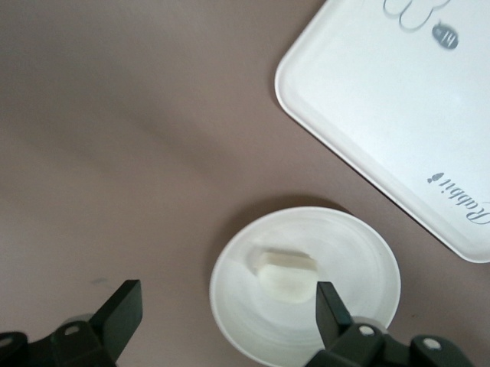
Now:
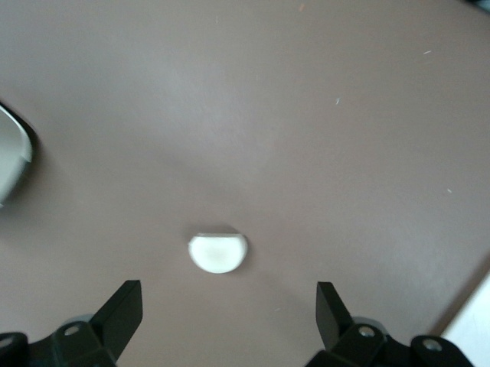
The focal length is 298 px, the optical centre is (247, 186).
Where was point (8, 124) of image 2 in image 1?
out of view
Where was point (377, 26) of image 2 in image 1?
out of view
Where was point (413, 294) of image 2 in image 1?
out of view
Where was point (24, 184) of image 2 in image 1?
out of view
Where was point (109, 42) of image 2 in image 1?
out of view
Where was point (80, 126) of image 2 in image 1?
out of view
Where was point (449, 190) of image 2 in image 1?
out of view
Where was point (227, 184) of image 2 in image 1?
out of view
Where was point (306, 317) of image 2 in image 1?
out of view
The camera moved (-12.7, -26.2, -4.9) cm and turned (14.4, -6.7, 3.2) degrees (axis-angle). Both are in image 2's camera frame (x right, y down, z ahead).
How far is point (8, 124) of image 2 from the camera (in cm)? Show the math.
In image 1: out of view, so can't triangulate
Estimated depth: about 36.9 cm
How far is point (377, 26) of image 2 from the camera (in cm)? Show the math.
In image 1: out of view, so can't triangulate
Estimated depth: about 33.3 cm
